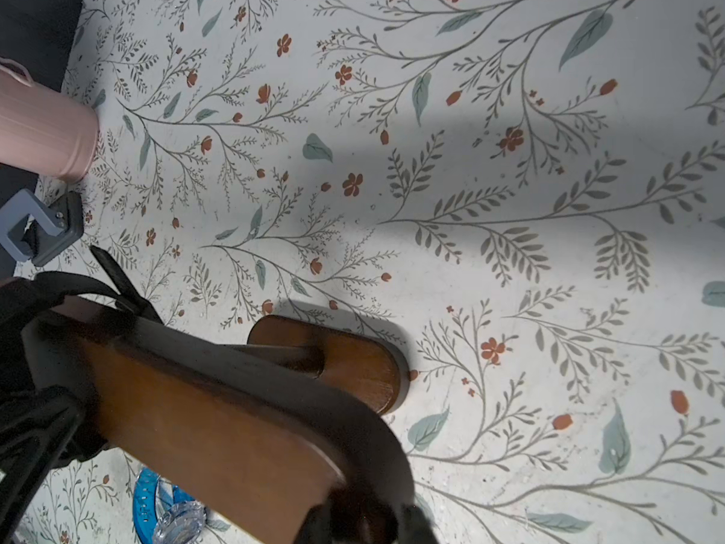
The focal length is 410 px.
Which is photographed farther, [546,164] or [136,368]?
[546,164]

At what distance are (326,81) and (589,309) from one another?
0.238 meters

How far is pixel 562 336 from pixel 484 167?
102 millimetres

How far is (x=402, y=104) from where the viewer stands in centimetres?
28.1

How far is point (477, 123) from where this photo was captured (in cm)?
25.2

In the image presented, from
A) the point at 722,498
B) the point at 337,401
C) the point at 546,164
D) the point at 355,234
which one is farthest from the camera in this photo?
the point at 355,234

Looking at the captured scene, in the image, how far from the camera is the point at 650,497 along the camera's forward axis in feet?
0.595

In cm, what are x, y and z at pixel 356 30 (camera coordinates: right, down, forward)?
(-0.4, -16.6, 31.0)

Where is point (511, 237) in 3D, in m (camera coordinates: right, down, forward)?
(0.085, -0.018, 0.231)

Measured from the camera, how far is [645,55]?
0.211 m

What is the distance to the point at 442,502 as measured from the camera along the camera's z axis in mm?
228

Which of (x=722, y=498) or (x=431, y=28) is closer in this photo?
(x=722, y=498)

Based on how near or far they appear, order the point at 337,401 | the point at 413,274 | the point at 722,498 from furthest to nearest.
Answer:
the point at 413,274 > the point at 722,498 > the point at 337,401

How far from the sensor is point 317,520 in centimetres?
8.3

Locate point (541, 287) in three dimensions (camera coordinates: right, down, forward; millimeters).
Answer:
(97, 8, 219)

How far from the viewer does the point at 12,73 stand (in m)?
0.421

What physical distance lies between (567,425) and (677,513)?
5.4 centimetres

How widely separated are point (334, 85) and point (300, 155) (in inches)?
2.15

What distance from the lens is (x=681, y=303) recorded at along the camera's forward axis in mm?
187

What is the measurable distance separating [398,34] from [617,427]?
0.265 m

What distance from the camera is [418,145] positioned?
270mm

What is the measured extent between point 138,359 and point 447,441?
0.173 m

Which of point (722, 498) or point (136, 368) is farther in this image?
point (722, 498)
